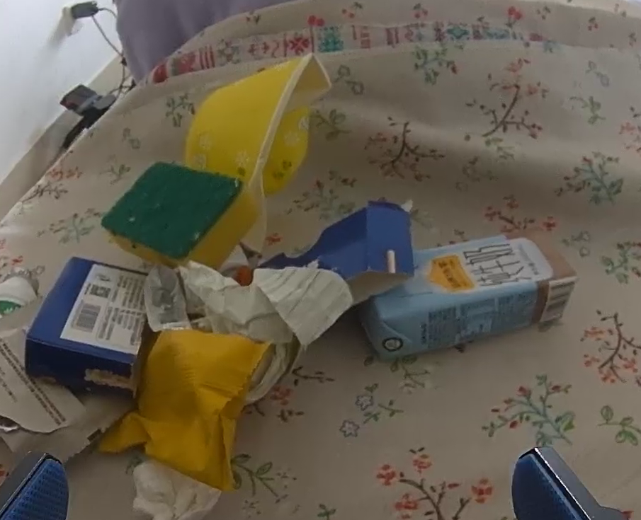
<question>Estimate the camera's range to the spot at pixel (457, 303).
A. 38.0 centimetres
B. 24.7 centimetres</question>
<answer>B</answer>
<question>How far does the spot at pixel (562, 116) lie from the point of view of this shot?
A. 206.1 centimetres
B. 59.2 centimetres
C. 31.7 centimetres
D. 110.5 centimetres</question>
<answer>C</answer>
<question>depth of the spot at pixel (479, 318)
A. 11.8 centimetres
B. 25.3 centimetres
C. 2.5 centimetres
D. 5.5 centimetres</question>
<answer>B</answer>
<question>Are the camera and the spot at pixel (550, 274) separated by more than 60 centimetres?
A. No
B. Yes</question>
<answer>A</answer>
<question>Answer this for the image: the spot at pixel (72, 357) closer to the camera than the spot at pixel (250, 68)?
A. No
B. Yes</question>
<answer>B</answer>
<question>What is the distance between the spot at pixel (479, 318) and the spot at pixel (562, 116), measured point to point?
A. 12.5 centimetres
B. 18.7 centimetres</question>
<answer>B</answer>
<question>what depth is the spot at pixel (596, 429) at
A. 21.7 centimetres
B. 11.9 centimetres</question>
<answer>A</answer>
